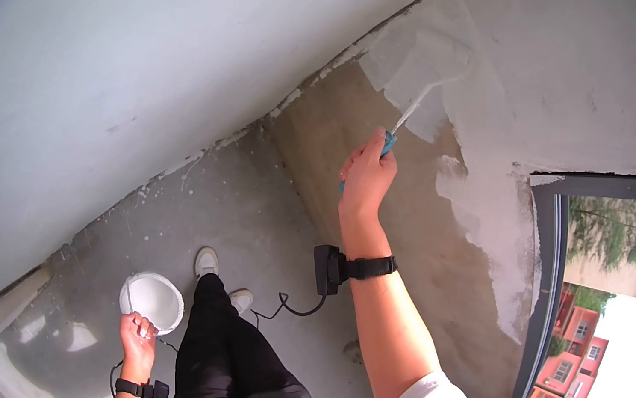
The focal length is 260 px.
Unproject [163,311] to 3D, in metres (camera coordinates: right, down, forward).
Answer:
(-0.438, 0.312, 0.598)

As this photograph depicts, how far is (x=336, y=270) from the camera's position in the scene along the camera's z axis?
334mm

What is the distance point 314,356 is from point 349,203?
121.8 centimetres

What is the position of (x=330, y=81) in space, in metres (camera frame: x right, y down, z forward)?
(0.032, -0.295, 0.612)

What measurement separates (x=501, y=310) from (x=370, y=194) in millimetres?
463

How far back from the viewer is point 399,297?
306mm

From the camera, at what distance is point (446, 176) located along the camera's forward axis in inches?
18.47

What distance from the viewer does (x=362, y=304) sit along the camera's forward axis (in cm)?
31.0

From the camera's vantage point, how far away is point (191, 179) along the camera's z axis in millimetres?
991

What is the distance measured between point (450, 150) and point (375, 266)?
0.884 feet

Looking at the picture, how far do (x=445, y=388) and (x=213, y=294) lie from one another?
0.929 meters

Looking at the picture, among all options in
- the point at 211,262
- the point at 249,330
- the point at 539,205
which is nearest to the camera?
the point at 539,205

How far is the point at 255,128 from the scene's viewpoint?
1.077 meters

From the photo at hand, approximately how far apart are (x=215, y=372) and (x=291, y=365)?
0.816 metres

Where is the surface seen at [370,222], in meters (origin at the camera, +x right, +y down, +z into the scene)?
(0.066, 0.029, 0.327)

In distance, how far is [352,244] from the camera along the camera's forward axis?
337 mm

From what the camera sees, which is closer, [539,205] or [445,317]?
[539,205]

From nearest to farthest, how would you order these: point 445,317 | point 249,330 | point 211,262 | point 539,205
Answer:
point 539,205
point 445,317
point 249,330
point 211,262

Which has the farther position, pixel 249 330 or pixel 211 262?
pixel 211 262

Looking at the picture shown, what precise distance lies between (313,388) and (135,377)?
125.9 cm

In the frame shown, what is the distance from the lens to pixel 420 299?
29.25 inches

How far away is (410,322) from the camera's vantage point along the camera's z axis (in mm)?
287
